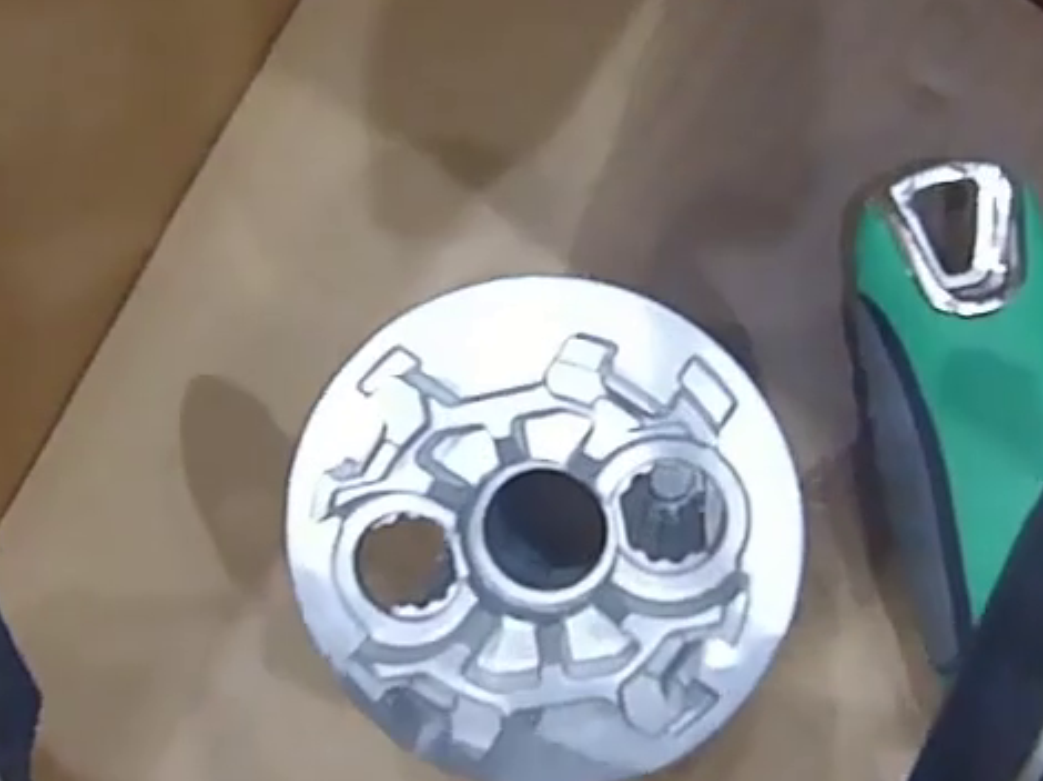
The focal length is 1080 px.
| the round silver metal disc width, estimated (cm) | 5.9 |
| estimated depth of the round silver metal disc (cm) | 12.3 |
